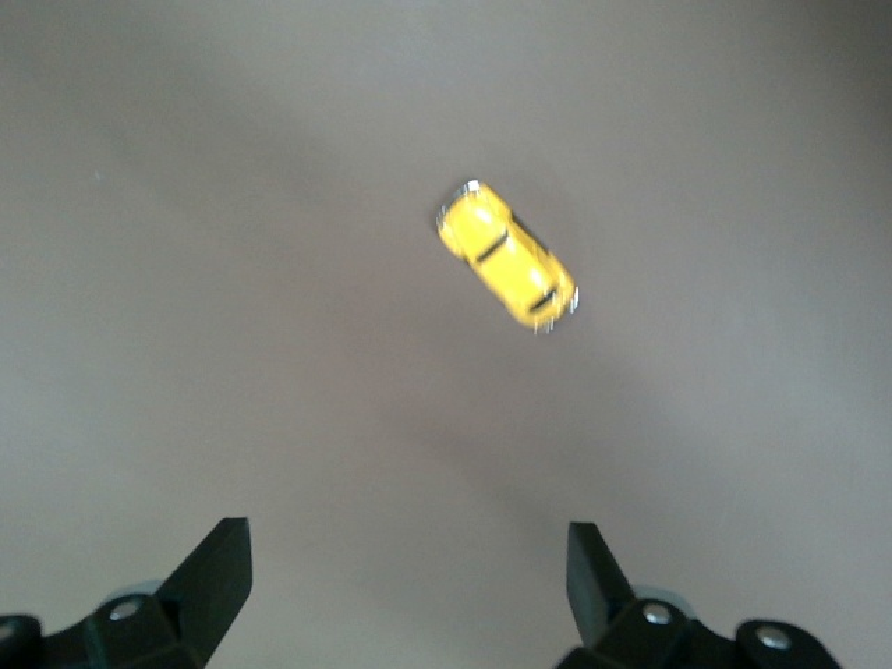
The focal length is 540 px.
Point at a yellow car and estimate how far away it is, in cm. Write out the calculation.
Pixel: (478, 226)
Edges: (484, 281), (531, 234)
Apparent span = sqrt((531 - 484)^2 + (281 - 234)^2) = 66 px
True span: about 4.5 cm
Distance from the camera = focal length * true span / apparent span = 540 * 4.5 / 66 = 36.8 cm
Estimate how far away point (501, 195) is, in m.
0.37
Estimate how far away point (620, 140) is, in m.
0.35
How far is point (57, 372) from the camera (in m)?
0.44
